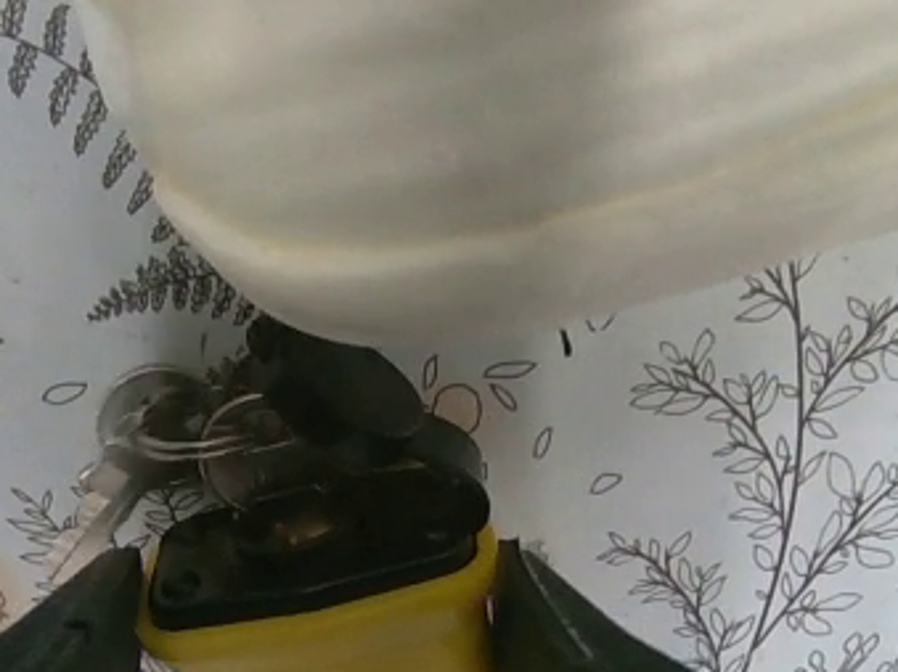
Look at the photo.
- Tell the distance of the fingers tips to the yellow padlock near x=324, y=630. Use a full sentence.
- The distance separating the yellow padlock near x=324, y=630 from the fingertips is 15 mm.
